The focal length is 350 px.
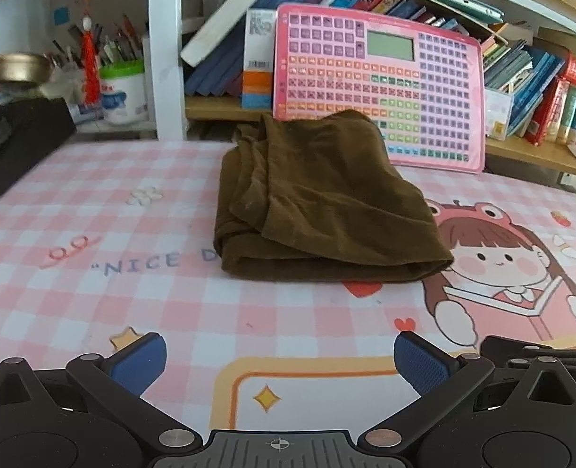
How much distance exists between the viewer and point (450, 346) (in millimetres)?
222

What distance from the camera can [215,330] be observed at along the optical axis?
22.3 centimetres

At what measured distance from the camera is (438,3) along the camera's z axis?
382mm

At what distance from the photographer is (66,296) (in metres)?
0.231

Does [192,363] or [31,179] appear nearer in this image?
[192,363]

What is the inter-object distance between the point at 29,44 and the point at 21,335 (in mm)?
705

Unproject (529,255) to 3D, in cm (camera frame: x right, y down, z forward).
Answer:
(26.2, 2.0, 31.9)

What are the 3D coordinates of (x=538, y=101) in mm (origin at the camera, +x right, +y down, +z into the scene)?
(452, -244, 488)

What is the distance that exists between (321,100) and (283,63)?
0.070 meters

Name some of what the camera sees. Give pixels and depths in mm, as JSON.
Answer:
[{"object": "keyboard board", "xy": [379, 84], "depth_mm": 431}, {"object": "desk mat", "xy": [91, 293], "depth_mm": 238}]

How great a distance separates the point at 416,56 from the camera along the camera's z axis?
1.404 ft

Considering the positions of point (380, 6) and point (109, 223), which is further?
point (380, 6)

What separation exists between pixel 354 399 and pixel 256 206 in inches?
5.71

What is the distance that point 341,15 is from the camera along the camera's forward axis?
40.9 cm

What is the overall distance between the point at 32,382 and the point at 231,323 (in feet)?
0.556

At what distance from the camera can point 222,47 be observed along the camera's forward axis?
47.6 centimetres

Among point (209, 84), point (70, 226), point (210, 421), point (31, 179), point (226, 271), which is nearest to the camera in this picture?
point (210, 421)

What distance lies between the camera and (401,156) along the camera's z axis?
0.451m
